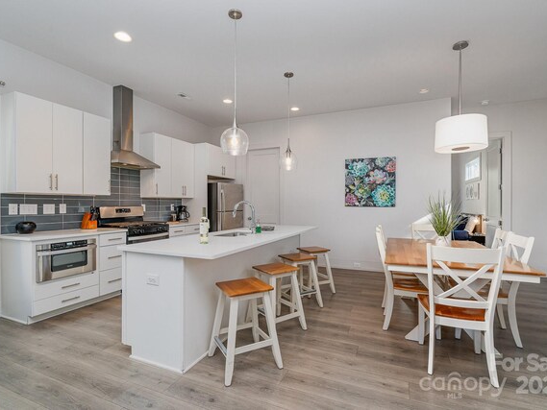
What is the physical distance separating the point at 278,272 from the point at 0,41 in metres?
3.60

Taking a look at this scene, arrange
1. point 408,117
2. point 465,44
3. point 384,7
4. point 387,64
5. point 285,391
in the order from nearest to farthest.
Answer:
1. point 285,391
2. point 384,7
3. point 465,44
4. point 387,64
5. point 408,117

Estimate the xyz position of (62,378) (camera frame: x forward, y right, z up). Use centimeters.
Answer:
(190, -140, -115)

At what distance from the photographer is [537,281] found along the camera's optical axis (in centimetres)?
175

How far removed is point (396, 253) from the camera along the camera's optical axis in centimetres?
246

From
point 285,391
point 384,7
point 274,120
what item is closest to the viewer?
point 285,391

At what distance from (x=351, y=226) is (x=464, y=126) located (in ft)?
8.94

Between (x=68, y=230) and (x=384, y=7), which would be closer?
(x=384, y=7)

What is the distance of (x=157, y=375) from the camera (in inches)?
75.5

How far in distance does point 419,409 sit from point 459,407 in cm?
24

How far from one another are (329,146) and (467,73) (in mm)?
2248

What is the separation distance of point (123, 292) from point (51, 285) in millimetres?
1295

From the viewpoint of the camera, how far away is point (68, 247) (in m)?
2.98

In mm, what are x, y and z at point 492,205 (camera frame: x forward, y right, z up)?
(5089, 4079, 1)

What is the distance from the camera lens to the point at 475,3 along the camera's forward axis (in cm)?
220

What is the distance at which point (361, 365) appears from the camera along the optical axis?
78.4 inches

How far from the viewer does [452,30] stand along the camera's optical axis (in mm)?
2552

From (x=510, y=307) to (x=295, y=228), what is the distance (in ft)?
7.25

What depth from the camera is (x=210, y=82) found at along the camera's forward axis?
3816 millimetres

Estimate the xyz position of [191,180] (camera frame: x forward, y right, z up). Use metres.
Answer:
(5.01, -1.44, 0.43)

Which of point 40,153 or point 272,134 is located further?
point 272,134

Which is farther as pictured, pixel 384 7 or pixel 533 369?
pixel 384 7

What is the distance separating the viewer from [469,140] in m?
2.41
